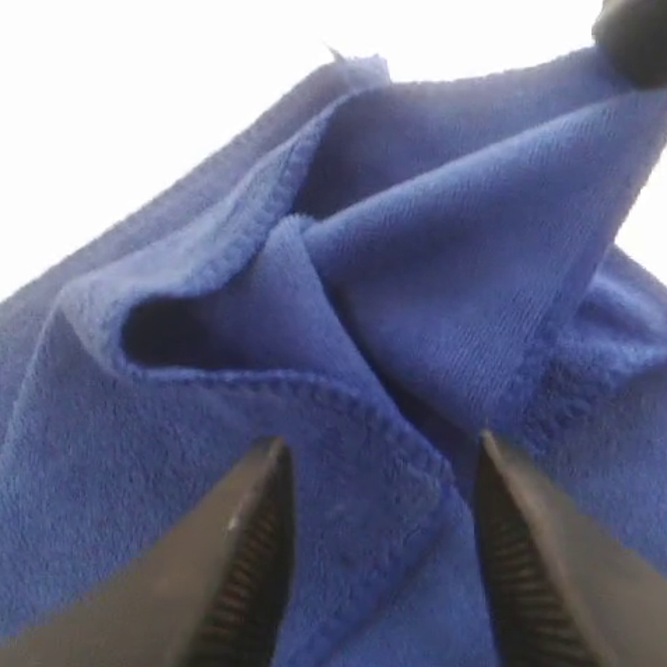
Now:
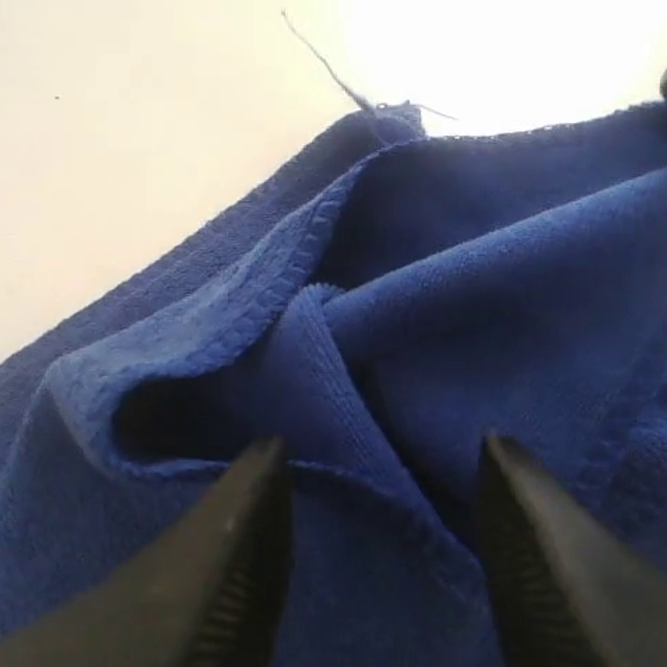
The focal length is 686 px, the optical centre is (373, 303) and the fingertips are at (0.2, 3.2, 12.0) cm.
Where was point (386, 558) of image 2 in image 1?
[357, 444]
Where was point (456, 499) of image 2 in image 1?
[417, 396]
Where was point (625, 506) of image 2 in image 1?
[559, 402]
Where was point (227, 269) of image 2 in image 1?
[214, 205]
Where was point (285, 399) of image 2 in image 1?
[271, 312]
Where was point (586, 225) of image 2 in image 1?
[526, 157]
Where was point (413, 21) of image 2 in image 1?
out of view
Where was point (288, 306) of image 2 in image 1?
[270, 236]
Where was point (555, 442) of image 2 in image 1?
[498, 346]
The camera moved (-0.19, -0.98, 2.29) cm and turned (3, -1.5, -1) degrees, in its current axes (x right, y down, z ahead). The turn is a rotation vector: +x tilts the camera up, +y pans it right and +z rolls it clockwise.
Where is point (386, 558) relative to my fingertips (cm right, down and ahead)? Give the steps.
Same point in image 1: (357, 444)
Lens distortion: small
With the camera's turn undone = (357, 444) rotated by (-3, 1.5, 1) degrees = (372, 482)
Shift in y = 482 - 558 = -76 px
Pixels from centre = 482 - 303 = 179 px
Depth = (focal length * move down - pixels from centre * move ahead) / shift = (686 * (-0.98) - 179 * 2.29) / (-76) = (-672.28 - 409.91) / (-76) = -1082.19 / (-76) = 14.2 cm
Right of the camera = (x - centre x) * depth / focal length = (386 - 373) * 14.2 / 686 = 0.3 cm
Down from the camera = (y - centre y) * depth / focal length = (558 - 303) * 14.2 / 686 = 5.3 cm
Offset = (right, down, depth) - fingertips = (0.3, 5.3, 14.2) - (0.2, 3.2, 12.0) = (0.1, 2.1, 2.2) cm
Would closing now pinch that exact spot? no
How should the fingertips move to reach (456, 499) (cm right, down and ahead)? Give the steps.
Same point in image 1: (417, 396)
Lens distortion: small
With the camera's turn undone = (417, 396) rotated by (-3, 1.5, 1) degrees = (434, 434)
Shift in y = 434 - 499 = -65 px
Pixels from centre = 434 - 303 = 131 px
Depth = (focal length * move down - pixels from centre * move ahead) / shift = (686 * (-0.98) - 131 * 2.29) / (-65) = (-672.28 - 299.99) / (-65) = -972.27 / (-65) = 15.0 cm
Right of the camera = (x - centre x) * depth / focal length = (456 - 373) * 15.0 / 686 = 1.8 cm
Down from the camera = (y - centre y) * depth / focal length = (499 - 303) * 15.0 / 686 = 4.3 cm
Offset = (right, down, depth) - fingertips = (1.8, 4.3, 15.0) - (0.2, 3.2, 12.0) = (1.6, 1.1, 3.0) cm
Would closing now pinch that exact spot? no
